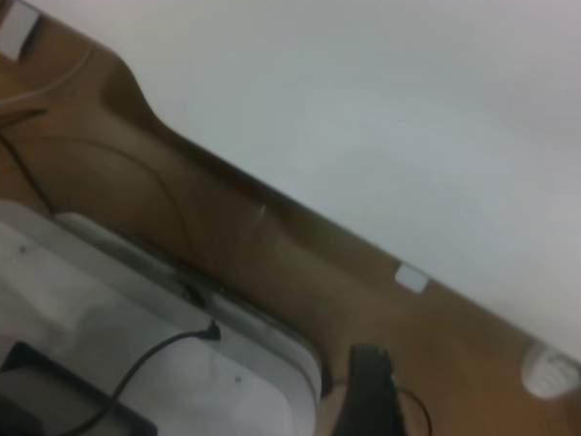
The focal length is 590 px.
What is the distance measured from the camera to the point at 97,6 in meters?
0.381

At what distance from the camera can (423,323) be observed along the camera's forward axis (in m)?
1.035

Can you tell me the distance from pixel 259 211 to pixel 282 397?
44.8 cm

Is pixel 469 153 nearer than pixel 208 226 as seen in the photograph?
Yes

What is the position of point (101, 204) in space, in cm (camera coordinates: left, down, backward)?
(34.5, -2.4, -108.0)

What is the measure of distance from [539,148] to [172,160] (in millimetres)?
805

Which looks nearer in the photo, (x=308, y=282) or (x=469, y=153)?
(x=469, y=153)

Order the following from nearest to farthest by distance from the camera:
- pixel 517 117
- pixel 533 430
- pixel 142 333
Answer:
pixel 517 117
pixel 142 333
pixel 533 430

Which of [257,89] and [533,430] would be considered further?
[533,430]

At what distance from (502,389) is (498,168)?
0.784 meters

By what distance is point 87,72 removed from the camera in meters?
1.093

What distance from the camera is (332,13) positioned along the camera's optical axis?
0.369 m

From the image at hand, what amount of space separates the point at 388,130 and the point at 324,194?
0.056 meters

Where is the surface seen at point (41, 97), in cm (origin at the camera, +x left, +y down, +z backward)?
(45.9, -22.2, -109.8)

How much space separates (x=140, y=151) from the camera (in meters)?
1.080

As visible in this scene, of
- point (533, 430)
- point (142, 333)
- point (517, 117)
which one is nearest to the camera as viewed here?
point (517, 117)

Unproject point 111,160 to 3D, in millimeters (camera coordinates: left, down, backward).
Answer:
(326, -105, -1083)

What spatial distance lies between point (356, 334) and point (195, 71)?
749mm

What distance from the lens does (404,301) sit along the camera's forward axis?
1.037 meters

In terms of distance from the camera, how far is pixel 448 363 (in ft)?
3.387

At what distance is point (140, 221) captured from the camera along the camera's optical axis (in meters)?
1.073

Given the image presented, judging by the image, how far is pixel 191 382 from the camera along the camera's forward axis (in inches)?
26.26

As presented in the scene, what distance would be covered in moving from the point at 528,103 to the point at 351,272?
27.67 inches
